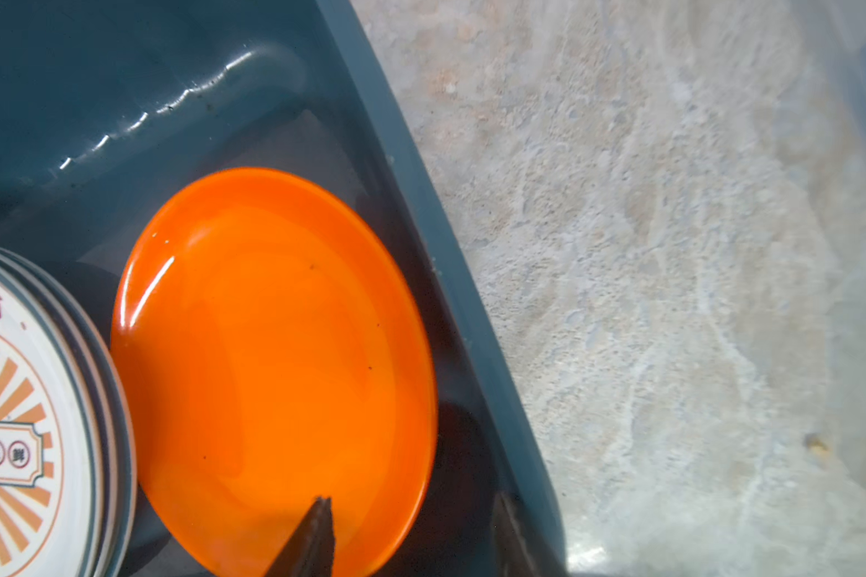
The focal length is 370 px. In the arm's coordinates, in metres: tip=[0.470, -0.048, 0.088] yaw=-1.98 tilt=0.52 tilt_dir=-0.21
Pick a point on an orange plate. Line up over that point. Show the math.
Orange plate: pixel (271, 352)
Where the gripper would land: (421, 489)
Offset right in the image ≈ -0.063 m
Offset up in the image ≈ 0.037 m
Image right, in the arm's axes = (cos(yaw), sin(yaw)) = (cos(-1.98), sin(-1.98)) = (-0.398, -0.917)
Image up, in the arm's axes = (-sin(yaw), cos(yaw)) = (0.917, -0.398)
Move = offset right × image right + offset up × image up = -0.063 × (-0.398, -0.917) + 0.037 × (0.917, -0.398) = (0.059, 0.043) m
Goal = tip + move = (0.470, -0.048) + (0.059, 0.043) = (0.529, -0.005) m
Distance to move = √(0.059² + 0.043²) = 0.073 m
Lined up before the move (within 0.02 m)? 0.073 ≥ 0.02, so no
